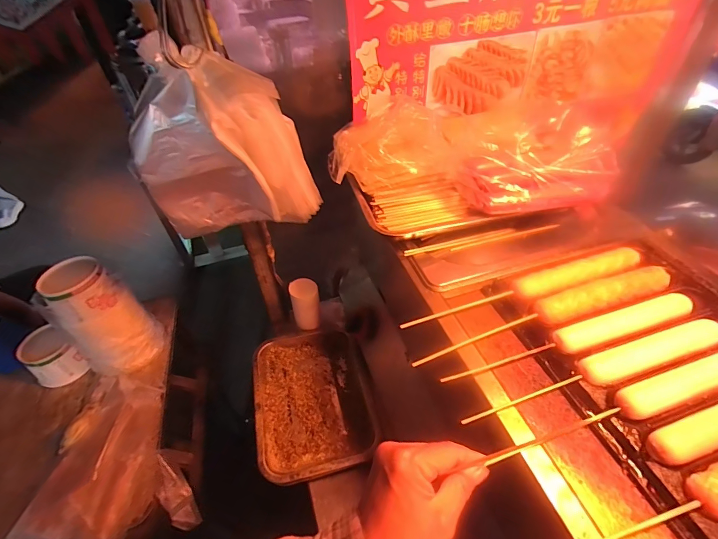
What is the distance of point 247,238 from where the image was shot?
0.61m

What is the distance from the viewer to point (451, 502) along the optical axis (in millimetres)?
269

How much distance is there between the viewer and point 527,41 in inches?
23.03

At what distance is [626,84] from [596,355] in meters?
0.61

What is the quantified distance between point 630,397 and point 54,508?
2.451 feet

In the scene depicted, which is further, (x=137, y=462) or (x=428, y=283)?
(x=137, y=462)

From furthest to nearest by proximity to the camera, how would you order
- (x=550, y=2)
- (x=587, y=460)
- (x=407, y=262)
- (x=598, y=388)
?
(x=550, y=2) > (x=407, y=262) > (x=598, y=388) > (x=587, y=460)

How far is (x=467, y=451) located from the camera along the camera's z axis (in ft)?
0.95

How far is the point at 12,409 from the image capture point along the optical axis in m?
0.67

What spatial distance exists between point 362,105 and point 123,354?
636 millimetres

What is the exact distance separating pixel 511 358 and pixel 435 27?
0.49 metres

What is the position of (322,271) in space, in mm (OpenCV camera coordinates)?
(-82, 5, 826)

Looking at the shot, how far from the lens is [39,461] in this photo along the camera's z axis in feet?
2.03

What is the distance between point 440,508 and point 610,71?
77.3cm

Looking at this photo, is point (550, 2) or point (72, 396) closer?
point (550, 2)

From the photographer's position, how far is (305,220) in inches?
19.86

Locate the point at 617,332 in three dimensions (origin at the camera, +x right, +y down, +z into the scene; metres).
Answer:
(0.258, 0.063, 0.364)

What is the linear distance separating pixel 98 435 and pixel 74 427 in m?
0.04

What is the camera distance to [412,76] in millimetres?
588

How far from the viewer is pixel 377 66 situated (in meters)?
0.56

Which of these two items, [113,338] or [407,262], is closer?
[407,262]

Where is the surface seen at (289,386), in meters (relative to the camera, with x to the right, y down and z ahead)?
(-0.123, 0.206, 0.642)

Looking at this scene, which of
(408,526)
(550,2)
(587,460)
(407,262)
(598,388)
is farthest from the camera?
(550,2)
